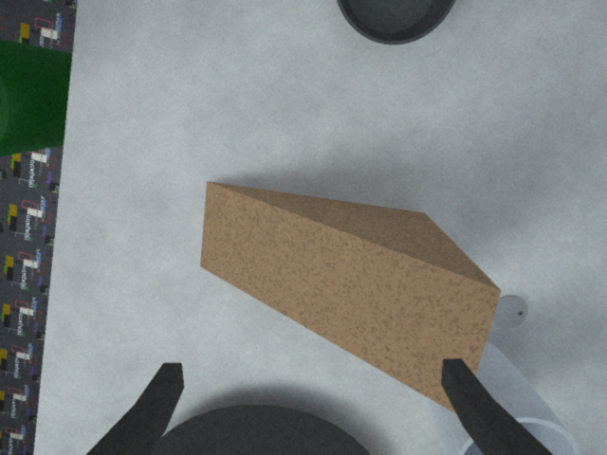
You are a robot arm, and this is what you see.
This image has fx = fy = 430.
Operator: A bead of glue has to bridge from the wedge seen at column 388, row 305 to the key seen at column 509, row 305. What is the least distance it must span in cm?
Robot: 5.1
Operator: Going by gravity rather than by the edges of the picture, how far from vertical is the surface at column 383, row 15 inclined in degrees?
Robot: 90
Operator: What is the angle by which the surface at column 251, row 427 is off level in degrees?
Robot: 17
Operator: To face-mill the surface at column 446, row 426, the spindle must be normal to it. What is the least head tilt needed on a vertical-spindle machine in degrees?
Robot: 89
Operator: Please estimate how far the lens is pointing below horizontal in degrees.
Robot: 73
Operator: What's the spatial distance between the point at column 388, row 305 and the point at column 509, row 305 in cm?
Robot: 16.3
